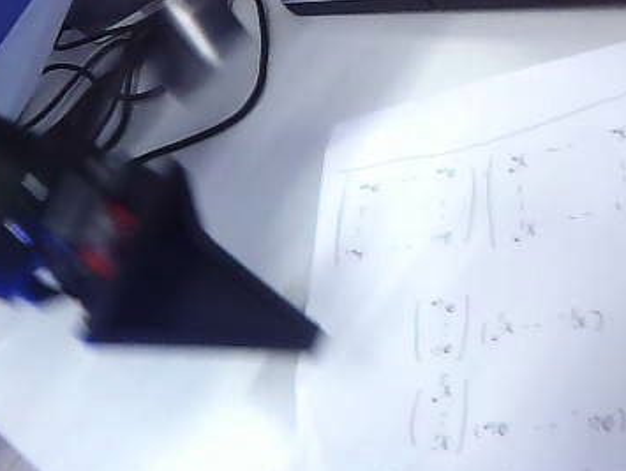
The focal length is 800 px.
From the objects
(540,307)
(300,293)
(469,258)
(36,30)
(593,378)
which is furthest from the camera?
(36,30)

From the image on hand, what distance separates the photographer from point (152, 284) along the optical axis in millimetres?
252

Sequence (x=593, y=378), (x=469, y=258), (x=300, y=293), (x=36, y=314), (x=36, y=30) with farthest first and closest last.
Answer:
(x=36, y=30) → (x=36, y=314) → (x=300, y=293) → (x=469, y=258) → (x=593, y=378)

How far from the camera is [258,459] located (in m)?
0.359

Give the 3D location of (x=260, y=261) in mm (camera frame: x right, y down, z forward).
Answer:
(-28, 14, 420)

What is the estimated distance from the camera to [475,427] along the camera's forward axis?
31.4cm

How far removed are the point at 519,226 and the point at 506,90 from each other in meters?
0.077

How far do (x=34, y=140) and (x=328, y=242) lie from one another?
16.9 centimetres

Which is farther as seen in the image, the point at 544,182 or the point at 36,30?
the point at 36,30

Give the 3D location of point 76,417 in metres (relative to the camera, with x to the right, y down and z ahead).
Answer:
(-0.129, 0.099, 0.431)

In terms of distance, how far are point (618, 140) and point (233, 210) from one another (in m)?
0.204

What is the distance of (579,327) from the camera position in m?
0.314

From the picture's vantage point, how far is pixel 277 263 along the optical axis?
41.3 cm

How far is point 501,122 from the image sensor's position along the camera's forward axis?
1.261 feet

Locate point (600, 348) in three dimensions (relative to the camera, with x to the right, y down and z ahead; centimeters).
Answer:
(10.9, 4.3, 30.6)

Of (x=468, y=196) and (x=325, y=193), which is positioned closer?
(x=468, y=196)

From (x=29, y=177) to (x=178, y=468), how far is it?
17.7 centimetres

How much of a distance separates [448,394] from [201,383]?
0.133 meters

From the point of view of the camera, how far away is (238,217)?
444 mm

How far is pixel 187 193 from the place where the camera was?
0.811 ft

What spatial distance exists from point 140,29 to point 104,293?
0.399 metres

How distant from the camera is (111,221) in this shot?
0.752 feet

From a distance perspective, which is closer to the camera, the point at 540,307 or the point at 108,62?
the point at 540,307
